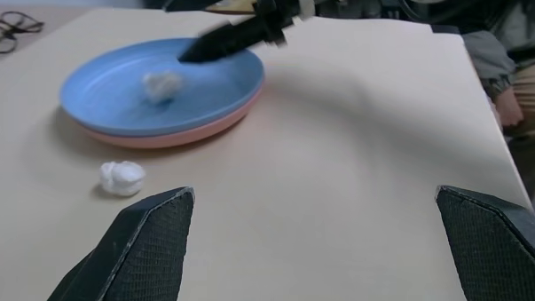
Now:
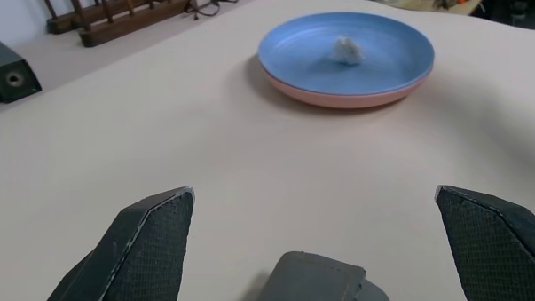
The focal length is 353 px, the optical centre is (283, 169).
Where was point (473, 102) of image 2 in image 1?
[313, 100]
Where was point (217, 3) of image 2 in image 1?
[13, 37]
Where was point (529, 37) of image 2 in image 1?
[348, 27]
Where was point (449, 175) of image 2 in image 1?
[305, 185]
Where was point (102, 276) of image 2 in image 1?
on the gripper
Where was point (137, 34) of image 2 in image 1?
out of view
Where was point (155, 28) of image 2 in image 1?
out of view
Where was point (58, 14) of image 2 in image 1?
out of view
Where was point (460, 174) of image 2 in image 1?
[316, 181]
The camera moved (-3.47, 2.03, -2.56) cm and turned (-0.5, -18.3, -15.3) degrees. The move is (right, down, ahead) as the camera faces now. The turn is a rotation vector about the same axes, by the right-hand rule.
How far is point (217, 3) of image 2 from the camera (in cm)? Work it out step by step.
Same point in image 1: (13, 37)
Lens distortion: too large to triangulate
Depth ~ 61.9 cm
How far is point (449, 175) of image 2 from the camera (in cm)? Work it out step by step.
Same point in image 1: (305, 185)
Lens distortion: small
With the camera's turn undone = (305, 185) rotated by (0.5, 18.3, 15.3) degrees = (418, 204)
Disparity in x = 418 - 449 = -31 px
Pixels from centre = 418 - 283 = 135 px
Depth = (focal length * move right - pixels from centre * move ahead) / disparity = (353 * (-3.47) - 135 * (-2.56)) / (-31) = (-1224.91 - (-345.6)) / (-31) = -879.31 / (-31) = 28.4 cm
